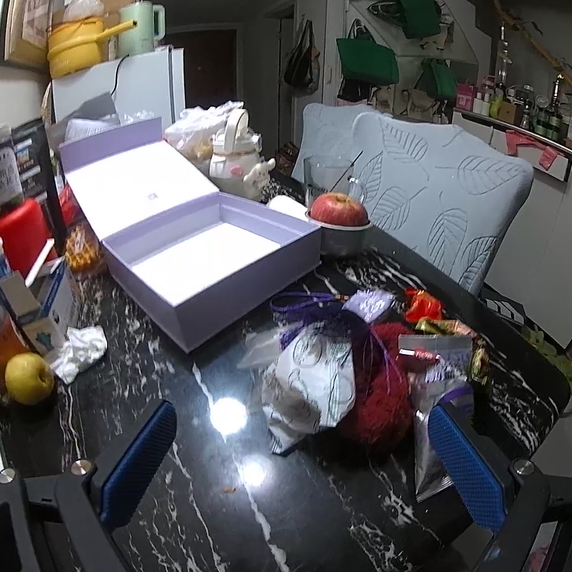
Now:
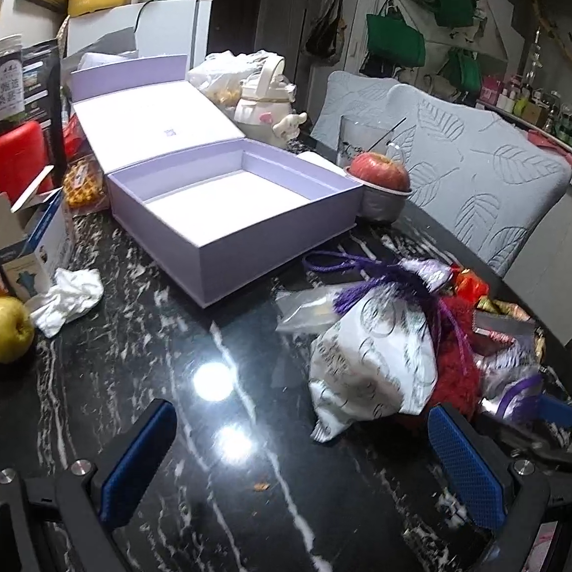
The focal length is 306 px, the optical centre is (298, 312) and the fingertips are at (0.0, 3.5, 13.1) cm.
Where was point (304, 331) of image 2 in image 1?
[262, 365]
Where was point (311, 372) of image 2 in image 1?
[263, 398]
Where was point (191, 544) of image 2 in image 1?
[177, 534]
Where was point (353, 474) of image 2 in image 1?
[304, 479]
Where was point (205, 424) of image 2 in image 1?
[188, 443]
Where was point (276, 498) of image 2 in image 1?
[241, 498]
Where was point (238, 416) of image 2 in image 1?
[213, 436]
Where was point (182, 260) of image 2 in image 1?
[165, 316]
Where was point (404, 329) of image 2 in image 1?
[326, 359]
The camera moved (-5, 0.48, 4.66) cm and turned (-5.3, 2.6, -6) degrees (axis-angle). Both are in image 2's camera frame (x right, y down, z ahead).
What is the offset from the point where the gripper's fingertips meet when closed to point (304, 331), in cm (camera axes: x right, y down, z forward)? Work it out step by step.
In image 1: (262, 365)
Lens distortion: small
With the camera's turn undone = (262, 365) rotated by (5.3, -2.6, 6) degrees = (244, 332)
Parallax in x = 244 − 304 = -60 px
Pixels from centre = 244 − 298 = -54 px
Depth = (focal length × move right − pixels from centre × move ahead) / parallax = (306 × (-5) − (-54) × 4.66) / (-60) = (-1530 − (-251.64)) / (-60) = -1278.36 / (-60) = 21.3 cm
Right of the camera = (x − centre x) × depth / focal length = (304 − 298) × 21.3 / 306 = 0.4 cm
Down from the camera = (y − centre y) × depth / focal length = (331 − 312) × 21.3 / 306 = 1.3 cm
From the fingertips = (right, down, depth) − fingertips = (0.4, 1.3, 21.3) − (0.0, 3.5, 13.1) = (0.4, -2.2, 8.2) cm
Between the fingers? no
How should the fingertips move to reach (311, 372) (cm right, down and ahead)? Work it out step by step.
In image 1: (263, 398)
Lens distortion: small
With the camera's turn undone = (263, 398) rotated by (5.3, -2.6, 6) degrees = (243, 364)
Parallax in x = 243 − 311 = -68 px
Pixels from centre = 243 − 298 = -55 px
Depth = (focal length × move right − pixels from centre × move ahead) / parallax = (306 × (-5) − (-55) × 4.66) / (-68) = (-1530 − (-256.3)) / (-68) = -1273.7 / (-68) = 18.7 cm
Right of the camera = (x − centre x) × depth / focal length = (311 − 298) × 18.7 / 306 = 0.8 cm
Down from the camera = (y − centre y) × depth / focal length = (372 − 312) × 18.7 / 306 = 3.7 cm
From the fingertips = (right, down, depth) − fingertips = (0.8, 3.7, 18.7) − (0.0, 3.5, 13.1) = (0.8, 0.2, 5.6) cm
Between the fingers? no
